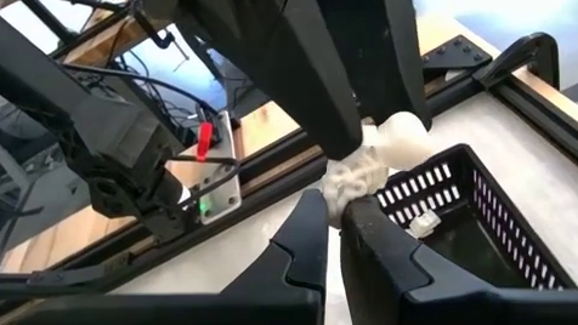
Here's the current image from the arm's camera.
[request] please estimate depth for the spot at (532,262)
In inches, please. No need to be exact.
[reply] 9 in.
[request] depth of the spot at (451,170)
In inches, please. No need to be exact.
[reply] 12 in.
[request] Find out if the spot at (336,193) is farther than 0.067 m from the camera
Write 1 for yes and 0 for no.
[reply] 1
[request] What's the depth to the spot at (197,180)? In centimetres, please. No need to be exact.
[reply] 48 cm.
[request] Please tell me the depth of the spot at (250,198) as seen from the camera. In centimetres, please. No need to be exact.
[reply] 43 cm.
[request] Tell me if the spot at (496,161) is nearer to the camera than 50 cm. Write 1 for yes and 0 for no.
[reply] 1
